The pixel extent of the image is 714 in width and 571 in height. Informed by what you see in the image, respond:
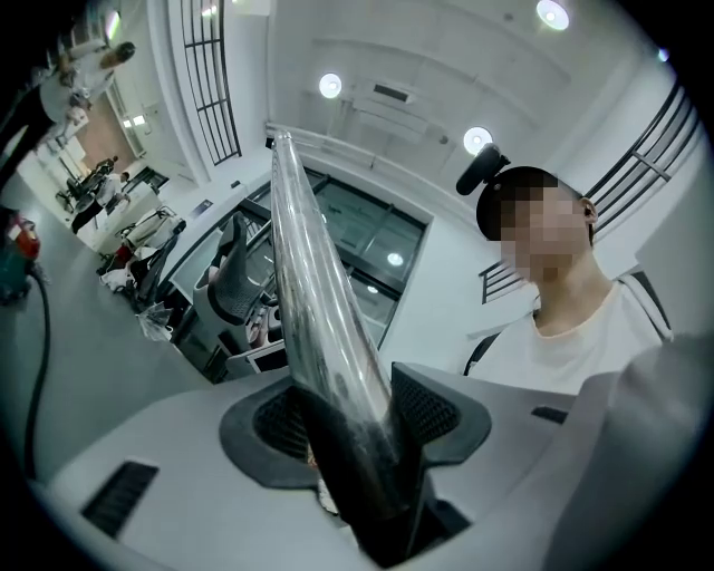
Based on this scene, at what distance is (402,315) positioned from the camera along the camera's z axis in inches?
91.92

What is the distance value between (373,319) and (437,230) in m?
2.276

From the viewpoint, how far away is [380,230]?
11.664 ft

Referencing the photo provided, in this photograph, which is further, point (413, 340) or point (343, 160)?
point (343, 160)

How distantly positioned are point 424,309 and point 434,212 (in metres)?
2.373

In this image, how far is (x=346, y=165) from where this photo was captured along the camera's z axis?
11.983 feet

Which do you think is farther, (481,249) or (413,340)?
(481,249)

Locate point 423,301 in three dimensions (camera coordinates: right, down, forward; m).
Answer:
(1.038, 0.301, 2.477)

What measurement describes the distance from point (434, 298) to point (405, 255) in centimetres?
120.1

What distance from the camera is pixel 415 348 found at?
2.164 meters

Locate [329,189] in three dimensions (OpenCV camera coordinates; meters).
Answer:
(-0.642, -2.299, 3.825)

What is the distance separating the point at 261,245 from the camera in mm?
2754

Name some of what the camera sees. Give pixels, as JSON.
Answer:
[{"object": "tube", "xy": [324, 335]}]

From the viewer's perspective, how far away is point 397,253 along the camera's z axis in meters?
3.383

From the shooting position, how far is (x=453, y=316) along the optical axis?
2.463 m

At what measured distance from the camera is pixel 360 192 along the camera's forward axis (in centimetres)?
389.0

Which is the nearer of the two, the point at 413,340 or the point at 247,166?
the point at 413,340

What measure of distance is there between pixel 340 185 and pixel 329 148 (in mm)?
990
